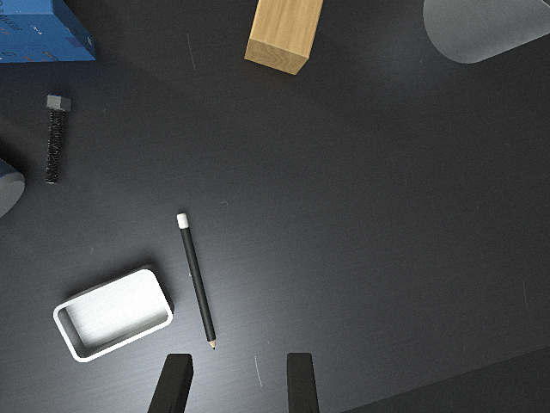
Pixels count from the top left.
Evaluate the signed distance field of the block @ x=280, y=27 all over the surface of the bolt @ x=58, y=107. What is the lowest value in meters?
0.14 meters

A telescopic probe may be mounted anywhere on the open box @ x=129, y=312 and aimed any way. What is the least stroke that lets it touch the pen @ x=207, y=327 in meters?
0.02 meters

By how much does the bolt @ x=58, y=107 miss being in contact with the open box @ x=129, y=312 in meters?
0.09 meters

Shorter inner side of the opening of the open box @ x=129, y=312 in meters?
0.04 meters

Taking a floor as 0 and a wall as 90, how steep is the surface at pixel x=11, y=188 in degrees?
90°

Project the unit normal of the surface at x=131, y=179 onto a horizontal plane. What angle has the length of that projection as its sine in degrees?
0°

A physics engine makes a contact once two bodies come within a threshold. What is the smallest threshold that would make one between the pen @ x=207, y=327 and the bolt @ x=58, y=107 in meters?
0.09 meters

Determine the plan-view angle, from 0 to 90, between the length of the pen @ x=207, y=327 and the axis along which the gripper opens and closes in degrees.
78°

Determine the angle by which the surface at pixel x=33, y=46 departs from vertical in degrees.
0°

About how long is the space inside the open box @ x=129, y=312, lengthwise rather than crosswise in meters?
0.07 meters

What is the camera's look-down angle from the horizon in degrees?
79°

